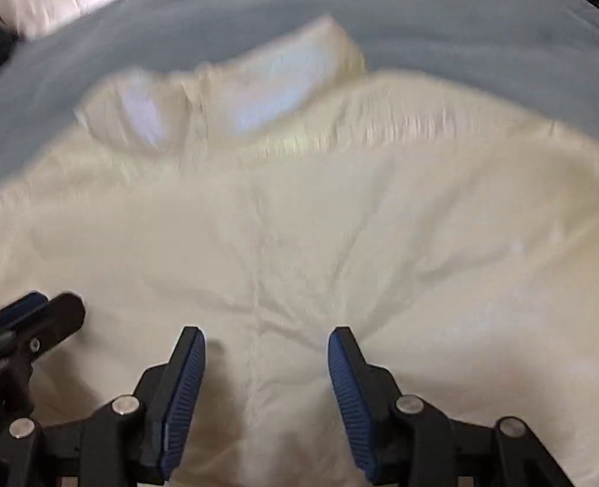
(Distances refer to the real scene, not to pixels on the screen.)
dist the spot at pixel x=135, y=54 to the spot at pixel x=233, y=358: 46.2 centimetres.
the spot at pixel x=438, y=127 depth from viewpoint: 20.0 centimetres.
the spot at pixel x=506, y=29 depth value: 29.9 centimetres.
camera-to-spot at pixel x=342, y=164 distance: 20.0 centimetres.
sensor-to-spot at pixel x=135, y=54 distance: 42.0 centimetres.
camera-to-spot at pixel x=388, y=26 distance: 32.7 centimetres.
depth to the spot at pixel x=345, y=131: 20.9 centimetres.
